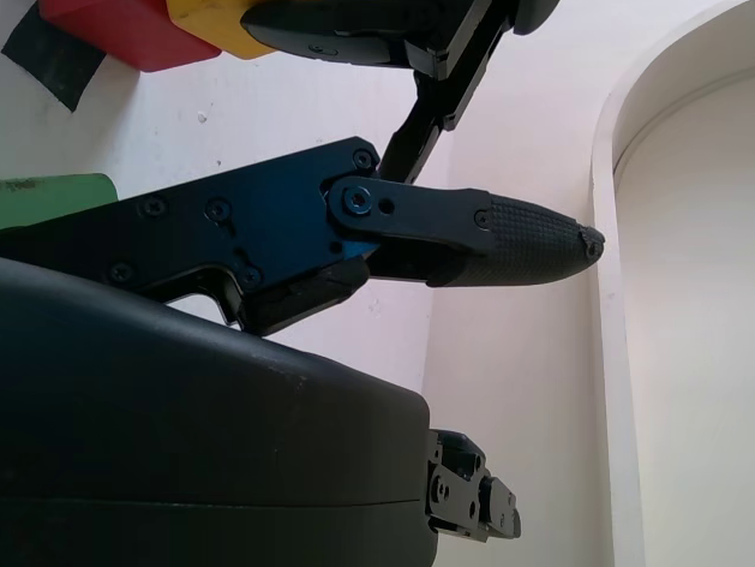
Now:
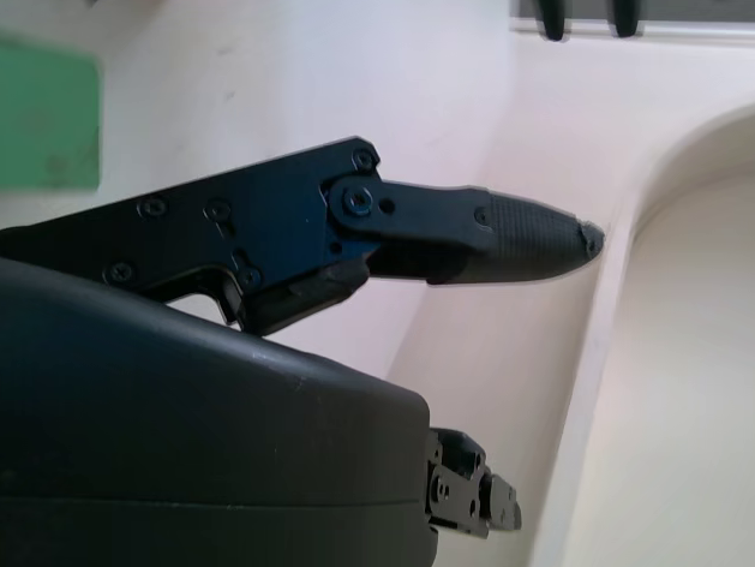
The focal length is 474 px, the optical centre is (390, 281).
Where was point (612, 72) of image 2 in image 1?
[549, 42]
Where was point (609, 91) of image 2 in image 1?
[551, 61]
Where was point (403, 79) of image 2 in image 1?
[365, 103]
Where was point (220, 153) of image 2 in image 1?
hidden
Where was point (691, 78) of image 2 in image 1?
[625, 29]
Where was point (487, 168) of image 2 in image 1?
[457, 164]
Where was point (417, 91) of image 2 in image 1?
[379, 111]
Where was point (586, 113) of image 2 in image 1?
[535, 87]
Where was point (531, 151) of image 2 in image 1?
[494, 137]
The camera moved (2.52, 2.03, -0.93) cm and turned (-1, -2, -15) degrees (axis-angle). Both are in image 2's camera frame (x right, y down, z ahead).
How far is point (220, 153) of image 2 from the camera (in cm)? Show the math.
In image 1: hidden, so can't triangulate
Depth ≈ 28.5 cm
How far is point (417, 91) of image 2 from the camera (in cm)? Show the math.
In image 1: (379, 111)
Lens distortion: small
Without the rotation = (379, 111) rotated by (1, 2, 15) degrees = (441, 107)
Disparity in x = 441 - 417 = 24 px
Pixels from centre = 441 - 390 = 51 px
Depth = (focal length × move right - pixels from centre × move ahead) / disparity = (474 × 2.52 - 51 × (-0.93)) / 24 = (1194.48 - (-47.43)) / 24 = 1241.91 / 24 = 51.7 cm
